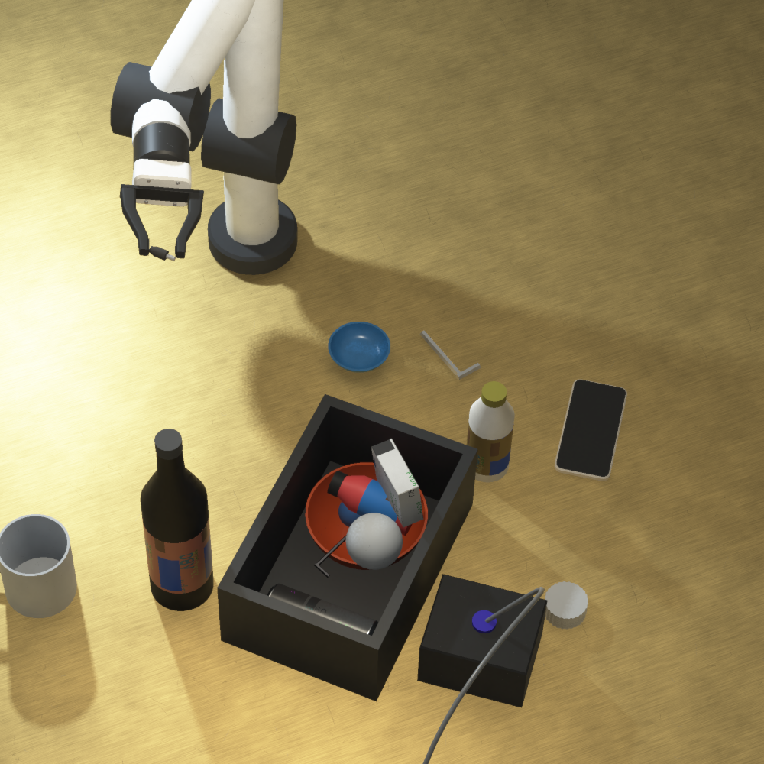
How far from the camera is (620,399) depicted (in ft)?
9.444

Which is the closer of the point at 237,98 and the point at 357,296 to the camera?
the point at 237,98

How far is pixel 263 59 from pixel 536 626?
76.4 centimetres

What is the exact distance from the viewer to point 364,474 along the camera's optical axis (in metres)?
2.760

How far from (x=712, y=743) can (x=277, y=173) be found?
0.888 meters

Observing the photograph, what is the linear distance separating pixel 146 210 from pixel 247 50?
0.398 m

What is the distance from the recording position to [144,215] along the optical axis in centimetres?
305.6

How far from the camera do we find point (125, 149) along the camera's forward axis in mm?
3128

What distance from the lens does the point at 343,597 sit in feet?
8.862

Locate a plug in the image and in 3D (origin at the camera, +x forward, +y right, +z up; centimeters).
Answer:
(161, 254), at (257.7, -25.2, 14.6)

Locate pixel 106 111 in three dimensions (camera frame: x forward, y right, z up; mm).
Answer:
(3170, -387, 381)

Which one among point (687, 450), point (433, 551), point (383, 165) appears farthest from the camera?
point (383, 165)

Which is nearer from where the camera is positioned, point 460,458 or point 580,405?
point 460,458

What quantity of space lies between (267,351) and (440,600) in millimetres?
479

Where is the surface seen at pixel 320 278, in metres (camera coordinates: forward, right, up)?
(2.997, -0.082, 0.138)

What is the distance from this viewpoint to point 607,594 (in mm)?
2714

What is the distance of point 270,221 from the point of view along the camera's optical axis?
2.962m

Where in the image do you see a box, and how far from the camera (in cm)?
(397, 483), 262.1 cm

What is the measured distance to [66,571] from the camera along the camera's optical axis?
263.7cm
